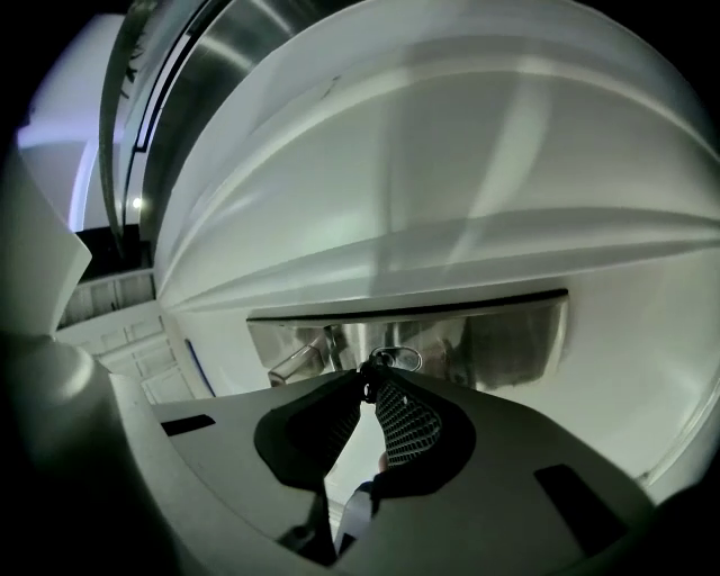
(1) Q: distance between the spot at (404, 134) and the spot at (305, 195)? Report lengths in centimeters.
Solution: Best guess: 5.7 cm.
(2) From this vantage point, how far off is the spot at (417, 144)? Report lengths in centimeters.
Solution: I'd estimate 5.8 cm.
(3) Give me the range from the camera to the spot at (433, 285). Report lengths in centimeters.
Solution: Depth: 8.0 cm.
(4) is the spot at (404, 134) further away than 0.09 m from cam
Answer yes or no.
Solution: no
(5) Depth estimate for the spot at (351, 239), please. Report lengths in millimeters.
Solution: Depth: 85 mm.
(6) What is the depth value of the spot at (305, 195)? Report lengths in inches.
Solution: About 3.2 in from the camera.
